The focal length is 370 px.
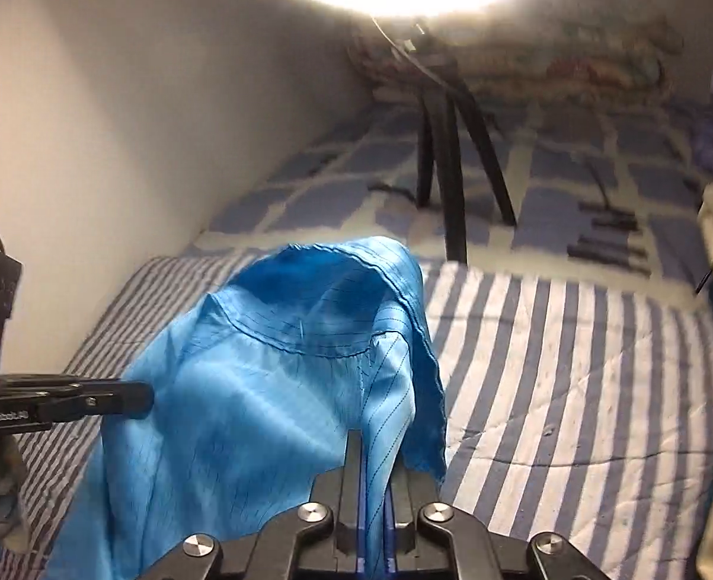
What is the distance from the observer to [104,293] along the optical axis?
0.394 meters

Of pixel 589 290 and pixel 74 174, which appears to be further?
pixel 74 174

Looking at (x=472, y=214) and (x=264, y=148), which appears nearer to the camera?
(x=472, y=214)

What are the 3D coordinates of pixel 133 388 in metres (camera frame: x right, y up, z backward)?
(-0.111, -0.045, -0.150)

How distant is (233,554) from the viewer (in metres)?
0.058

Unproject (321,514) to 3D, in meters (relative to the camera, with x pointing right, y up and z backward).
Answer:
(-0.008, -0.049, -0.069)

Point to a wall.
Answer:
[66,110]

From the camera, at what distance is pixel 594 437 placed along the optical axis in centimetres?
14.6

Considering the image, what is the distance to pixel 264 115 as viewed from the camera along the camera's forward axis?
0.578 m

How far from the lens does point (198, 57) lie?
0.434m

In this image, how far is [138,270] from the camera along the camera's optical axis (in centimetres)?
43.7

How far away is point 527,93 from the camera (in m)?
0.585

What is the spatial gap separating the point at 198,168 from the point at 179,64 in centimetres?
17.3

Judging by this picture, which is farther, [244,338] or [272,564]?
[244,338]

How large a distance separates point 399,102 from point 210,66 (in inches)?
16.13

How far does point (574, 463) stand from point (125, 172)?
539 mm

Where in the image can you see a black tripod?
[445,169]

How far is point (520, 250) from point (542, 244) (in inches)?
0.93

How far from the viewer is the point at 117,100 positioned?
34.9 cm
